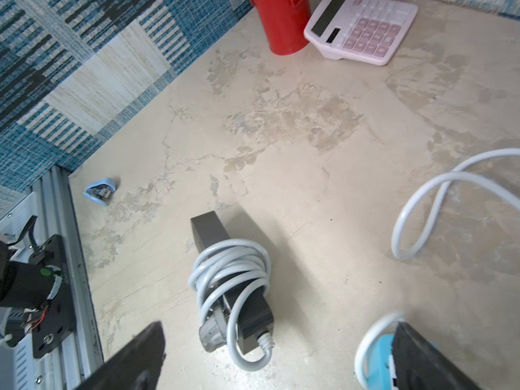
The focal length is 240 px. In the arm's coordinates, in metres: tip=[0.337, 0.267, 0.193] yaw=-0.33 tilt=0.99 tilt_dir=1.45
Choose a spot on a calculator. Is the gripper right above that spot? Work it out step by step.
Calculator: pixel (353, 29)
Where the gripper would land: (332, 343)
Error right in the image ≈ 0.082 m
Error up in the image ≈ 0.416 m
Image right, in the arm's axes = (cos(yaw), sin(yaw)) = (cos(-0.33), sin(-0.33)) = (0.946, -0.324)
Image up, in the arm's axes = (-sin(yaw), cos(yaw)) = (0.324, 0.946)
Move = error right × image right + error up × image up = 0.082 × (0.946, -0.324) + 0.416 × (0.324, 0.946) = (0.212, 0.367) m
New position = tip + move = (0.337, 0.267) + (0.212, 0.367) = (0.549, 0.634) m
Distance to move = √(0.212² + 0.367²) = 0.424 m
Lined up (within 0.02 m)? 0.424 ≥ 0.02, so no
